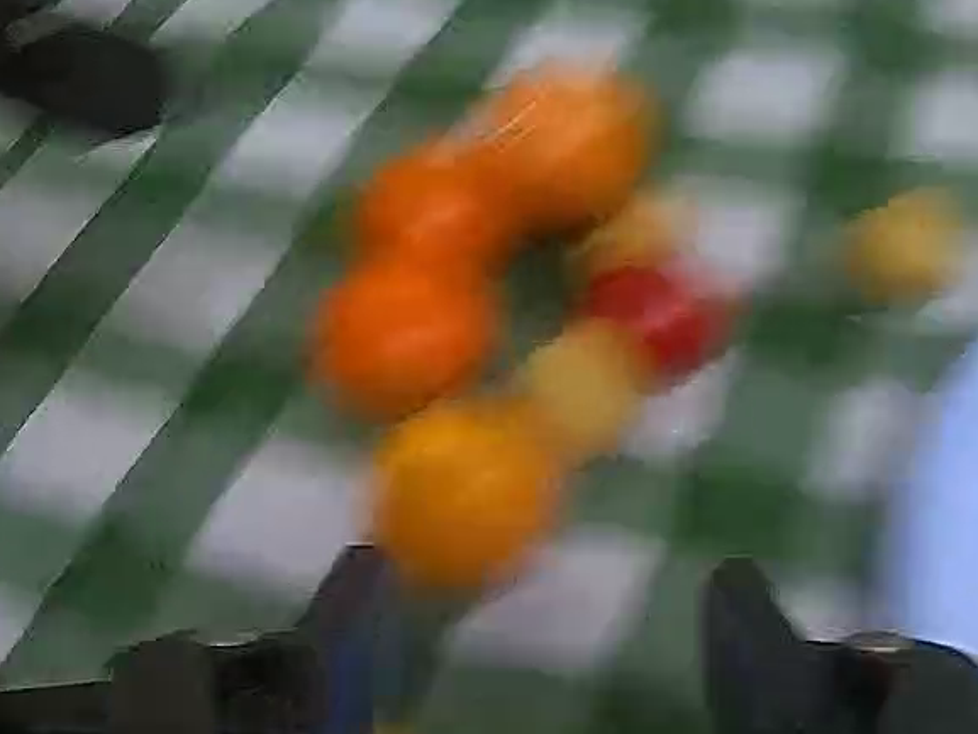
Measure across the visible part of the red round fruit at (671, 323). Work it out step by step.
Physical size ~ 3.3 cm
Edge pixels: (609, 269), (710, 357)
Size in pixels = sqrt((710 - 609)**2 + (357 - 269)**2) = 134 px
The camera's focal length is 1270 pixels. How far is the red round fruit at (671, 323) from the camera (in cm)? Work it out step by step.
Distance from the camera = focal length * physical size / size in pixels = 1270 * 3.3 / 134 = 31.3 cm
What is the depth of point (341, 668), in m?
0.101
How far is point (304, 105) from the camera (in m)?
0.430
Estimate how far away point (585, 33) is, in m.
0.445
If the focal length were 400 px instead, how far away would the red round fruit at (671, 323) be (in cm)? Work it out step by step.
Distance from the camera = focal length * physical size / size in pixels = 400 * 3.3 / 134 = 9.9 cm
